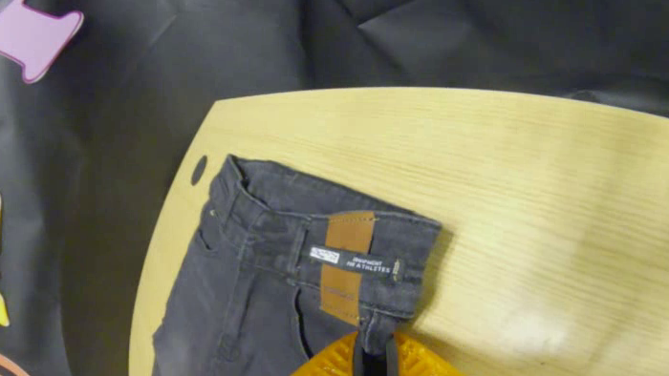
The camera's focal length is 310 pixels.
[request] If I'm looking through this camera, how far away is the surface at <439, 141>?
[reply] ~17.1 centimetres.
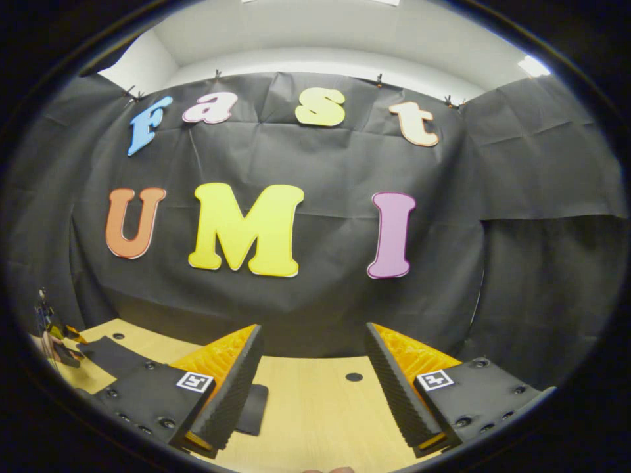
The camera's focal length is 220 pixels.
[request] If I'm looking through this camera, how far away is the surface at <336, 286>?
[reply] ~59.8 centimetres.
